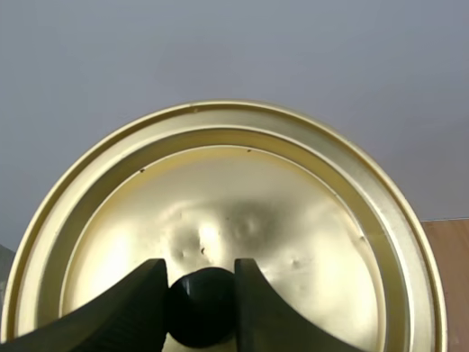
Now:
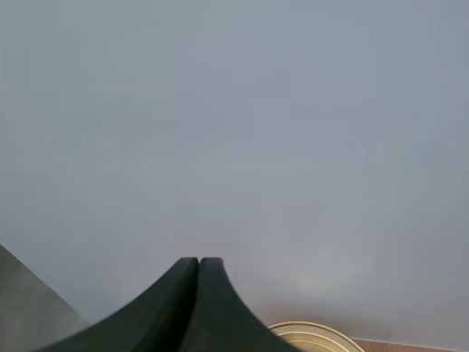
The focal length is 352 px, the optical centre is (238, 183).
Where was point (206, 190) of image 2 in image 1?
[107, 117]
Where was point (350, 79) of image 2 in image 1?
[203, 4]
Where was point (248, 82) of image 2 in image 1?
[116, 13]
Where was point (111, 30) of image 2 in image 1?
out of view
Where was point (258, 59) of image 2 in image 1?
out of view
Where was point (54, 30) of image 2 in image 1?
out of view
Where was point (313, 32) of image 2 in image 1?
out of view
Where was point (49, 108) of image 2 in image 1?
out of view
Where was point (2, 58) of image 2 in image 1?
out of view
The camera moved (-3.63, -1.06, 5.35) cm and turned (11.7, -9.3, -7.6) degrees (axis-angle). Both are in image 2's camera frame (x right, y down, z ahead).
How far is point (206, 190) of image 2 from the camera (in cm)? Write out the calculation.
Match in image 1: (107, 117)
Lens distortion: small
Corrected for the turn = (107, 117) rotated by (-11.7, 9.3, 7.6) degrees = (175, 179)
Disparity in x = 175 - 206 = -31 px
Pixels from centre = 175 - 238 = -63 px
Depth = (focal length * move right - pixels from centre * move ahead) / disparity = (352 * (-3.63) - (-63) * 5.35) / (-31) = (-1277.76 - (-337.05)) / (-31) = -940.71 / (-31) = 30.3 cm
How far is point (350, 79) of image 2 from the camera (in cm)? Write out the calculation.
Match in image 1: (203, 4)
Lens distortion: small
Corrected for the turn = (203, 4) rotated by (-11.7, 9.3, 7.6) degrees = (278, 88)
Disparity in x = 278 - 350 = -72 px
Pixels from centre = 278 - 238 = 40 px
Depth = (focal length * move right - pixels from centre * move ahead) / disparity = (352 * (-3.63) - 40 * 5.35) / (-72) = (-1277.76 - 214) / (-72) = -1491.76 / (-72) = 20.7 cm
